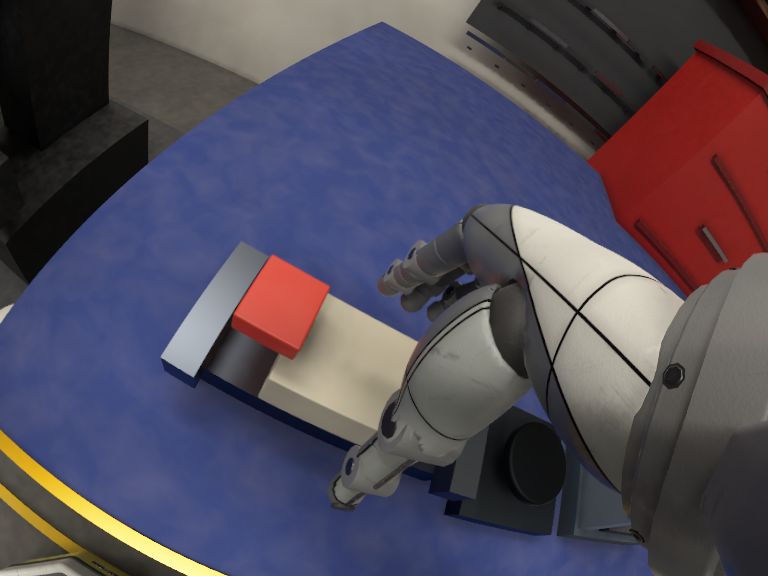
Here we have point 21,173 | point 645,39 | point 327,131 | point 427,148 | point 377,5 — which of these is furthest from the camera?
point 377,5

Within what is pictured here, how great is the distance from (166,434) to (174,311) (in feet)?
0.402

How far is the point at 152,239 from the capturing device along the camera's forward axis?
0.351 m

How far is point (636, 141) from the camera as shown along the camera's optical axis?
1104 millimetres

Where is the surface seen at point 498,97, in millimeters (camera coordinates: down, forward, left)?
(-667, 1129, -401)

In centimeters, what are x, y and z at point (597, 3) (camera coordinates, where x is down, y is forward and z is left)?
(-119.2, 103.1, -89.4)

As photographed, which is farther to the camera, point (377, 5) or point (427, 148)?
point (377, 5)

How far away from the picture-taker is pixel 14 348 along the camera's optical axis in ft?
0.730

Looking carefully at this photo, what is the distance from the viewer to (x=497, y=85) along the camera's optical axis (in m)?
1.639

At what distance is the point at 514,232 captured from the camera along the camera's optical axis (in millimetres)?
98

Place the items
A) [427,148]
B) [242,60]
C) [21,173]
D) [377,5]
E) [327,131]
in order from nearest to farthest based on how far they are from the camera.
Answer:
[327,131]
[427,148]
[21,173]
[377,5]
[242,60]

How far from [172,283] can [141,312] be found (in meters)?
0.047

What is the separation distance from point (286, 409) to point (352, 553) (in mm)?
158

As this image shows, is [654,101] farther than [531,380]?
Yes

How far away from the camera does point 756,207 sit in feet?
2.574

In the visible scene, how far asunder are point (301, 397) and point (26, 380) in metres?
0.274

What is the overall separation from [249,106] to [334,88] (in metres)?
0.213

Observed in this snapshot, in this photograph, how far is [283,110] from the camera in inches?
22.15

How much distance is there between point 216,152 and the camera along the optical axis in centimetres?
45.3

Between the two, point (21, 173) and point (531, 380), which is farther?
point (21, 173)

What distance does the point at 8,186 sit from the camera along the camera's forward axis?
539mm

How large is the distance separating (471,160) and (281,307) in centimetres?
64.5

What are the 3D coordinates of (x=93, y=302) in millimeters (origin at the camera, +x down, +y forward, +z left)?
(14, 288, 290)
